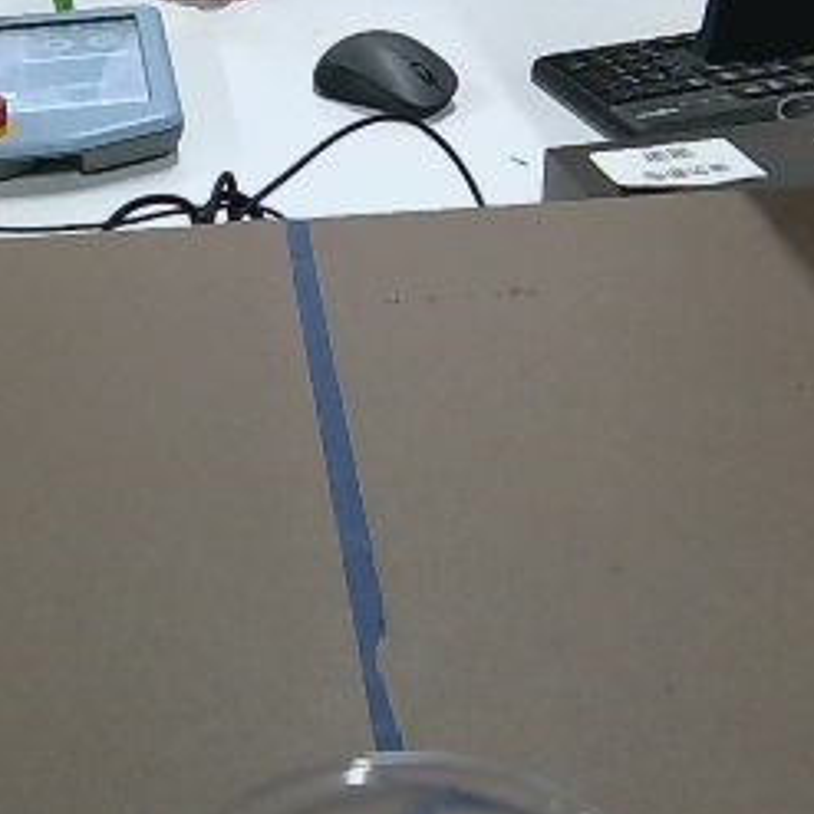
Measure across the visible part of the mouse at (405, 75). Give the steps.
Physical span ≈ 9.5 cm
Endpoints: (325, 54), (456, 90)
Span in pixels = √((456 − 325)² + (90 − 54)²) = 136 px
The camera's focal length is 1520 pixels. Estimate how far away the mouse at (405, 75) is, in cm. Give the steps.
Distance = focal length × physical span / span in pixels = 1520 × 9.5 / 136 = 106.2 cm
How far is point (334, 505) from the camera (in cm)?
51.0
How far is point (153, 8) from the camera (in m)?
1.126
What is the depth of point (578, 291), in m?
0.626
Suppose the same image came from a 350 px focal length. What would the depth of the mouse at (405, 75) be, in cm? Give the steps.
Distance = focal length × physical span / span in pixels = 350 × 9.5 / 136 = 24.4 cm
